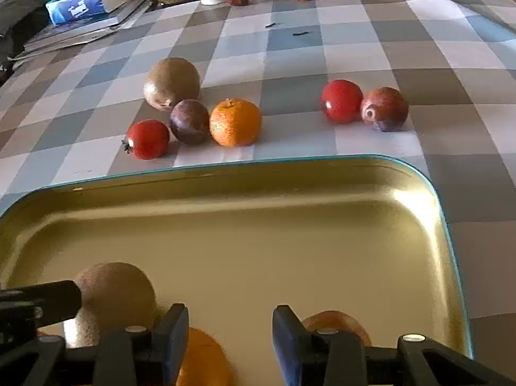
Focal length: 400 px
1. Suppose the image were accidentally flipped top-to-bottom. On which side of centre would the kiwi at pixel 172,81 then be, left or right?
left
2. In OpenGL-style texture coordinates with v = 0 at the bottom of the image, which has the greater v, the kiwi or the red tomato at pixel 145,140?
the kiwi
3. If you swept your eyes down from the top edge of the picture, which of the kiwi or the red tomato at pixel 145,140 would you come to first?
the kiwi
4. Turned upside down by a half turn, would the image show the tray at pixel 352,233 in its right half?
no
